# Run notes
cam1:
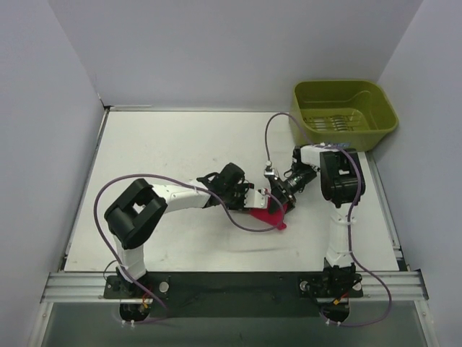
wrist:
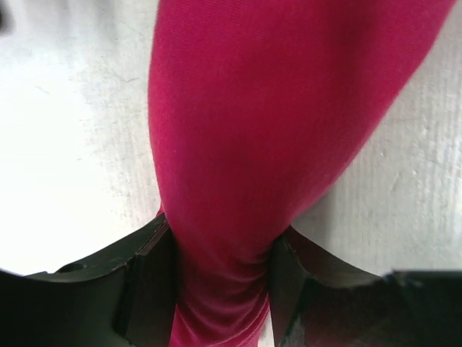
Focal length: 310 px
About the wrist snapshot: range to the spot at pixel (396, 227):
13 centimetres.
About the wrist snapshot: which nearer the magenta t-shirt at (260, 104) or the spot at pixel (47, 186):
The magenta t-shirt at (260, 104).
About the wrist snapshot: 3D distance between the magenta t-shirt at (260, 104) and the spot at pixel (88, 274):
6 centimetres.
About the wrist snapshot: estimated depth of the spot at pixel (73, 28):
17 centimetres.
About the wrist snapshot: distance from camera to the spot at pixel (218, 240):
10 centimetres.
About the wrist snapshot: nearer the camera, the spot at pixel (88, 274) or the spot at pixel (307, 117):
The spot at pixel (88, 274).
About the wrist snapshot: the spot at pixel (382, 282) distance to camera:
3 centimetres.
